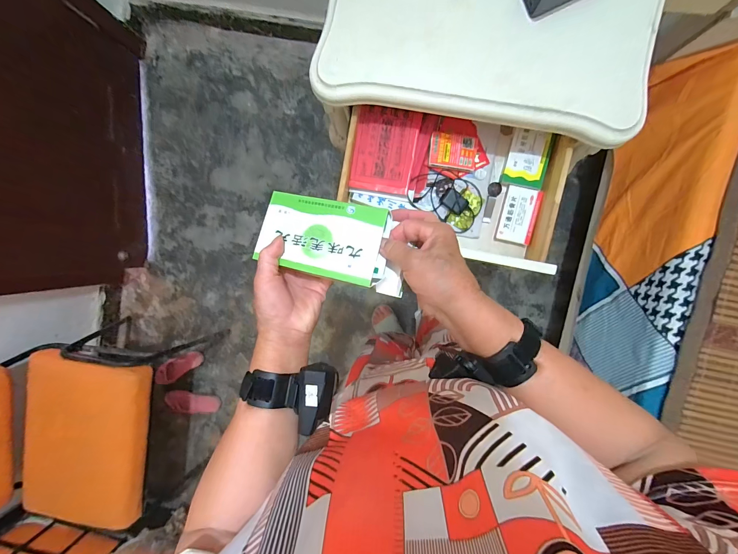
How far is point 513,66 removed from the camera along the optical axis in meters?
0.55

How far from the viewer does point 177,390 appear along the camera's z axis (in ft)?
4.62

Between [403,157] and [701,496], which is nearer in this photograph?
[701,496]

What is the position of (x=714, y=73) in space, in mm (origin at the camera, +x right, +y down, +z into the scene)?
(781, -460, 709)

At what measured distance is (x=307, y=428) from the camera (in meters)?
0.32

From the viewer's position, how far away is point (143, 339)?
4.390 ft

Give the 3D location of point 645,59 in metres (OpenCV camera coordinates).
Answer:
(0.464, -0.364, 0.525)

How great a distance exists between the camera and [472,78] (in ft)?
1.89

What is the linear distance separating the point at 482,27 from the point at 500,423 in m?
0.64

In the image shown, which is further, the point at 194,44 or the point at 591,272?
the point at 194,44

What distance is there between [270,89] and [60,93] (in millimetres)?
653

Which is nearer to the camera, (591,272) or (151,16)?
(591,272)

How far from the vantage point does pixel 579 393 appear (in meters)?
0.27

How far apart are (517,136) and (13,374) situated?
149.2 centimetres

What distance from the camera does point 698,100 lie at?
73.0 centimetres

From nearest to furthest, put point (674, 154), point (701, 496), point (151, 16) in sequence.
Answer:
point (701, 496) → point (674, 154) → point (151, 16)

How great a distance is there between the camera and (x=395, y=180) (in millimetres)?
665

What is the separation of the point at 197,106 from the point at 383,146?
1.00m

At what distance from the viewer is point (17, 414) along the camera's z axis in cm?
91.4

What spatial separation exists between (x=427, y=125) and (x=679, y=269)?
26.04 inches

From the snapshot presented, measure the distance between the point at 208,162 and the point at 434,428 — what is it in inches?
53.16

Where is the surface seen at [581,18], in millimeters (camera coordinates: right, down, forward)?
(342, -416, 505)

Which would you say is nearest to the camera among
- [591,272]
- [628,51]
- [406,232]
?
[406,232]
